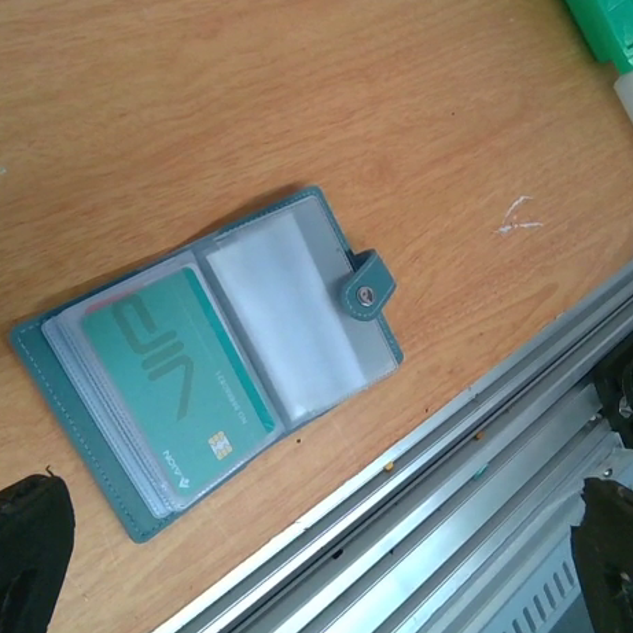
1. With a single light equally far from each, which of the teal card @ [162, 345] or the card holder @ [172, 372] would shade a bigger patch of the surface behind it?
The card holder
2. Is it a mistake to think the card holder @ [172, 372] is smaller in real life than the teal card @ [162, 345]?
Yes
